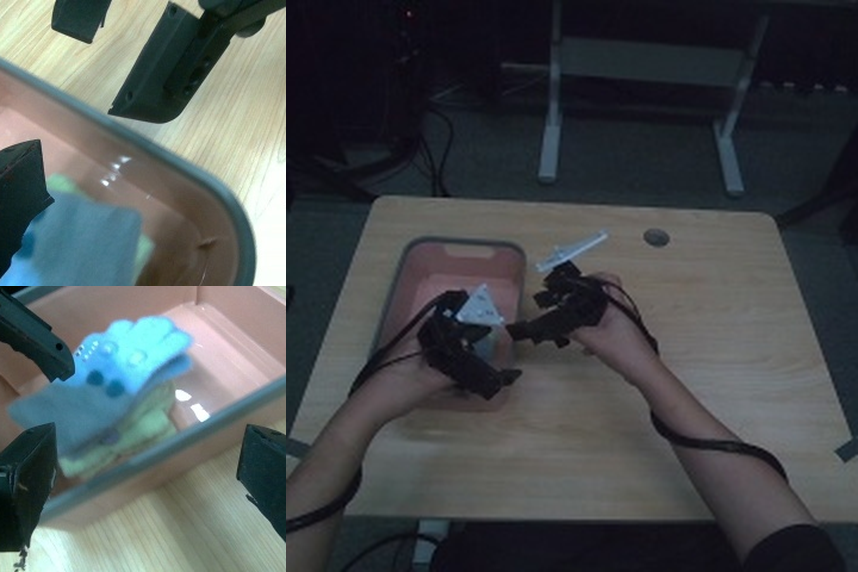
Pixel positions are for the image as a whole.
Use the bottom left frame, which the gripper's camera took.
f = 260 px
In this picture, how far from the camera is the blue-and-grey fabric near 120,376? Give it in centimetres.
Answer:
Approx. 18 centimetres
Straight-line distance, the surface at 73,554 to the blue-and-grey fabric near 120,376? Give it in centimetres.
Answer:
Approx. 14 centimetres
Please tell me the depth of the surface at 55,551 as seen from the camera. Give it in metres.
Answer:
Approx. 0.20 metres
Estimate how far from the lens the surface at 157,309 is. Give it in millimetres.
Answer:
Approx. 294 millimetres
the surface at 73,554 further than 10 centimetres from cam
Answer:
Yes
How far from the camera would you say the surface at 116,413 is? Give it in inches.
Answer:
Approx. 7 inches
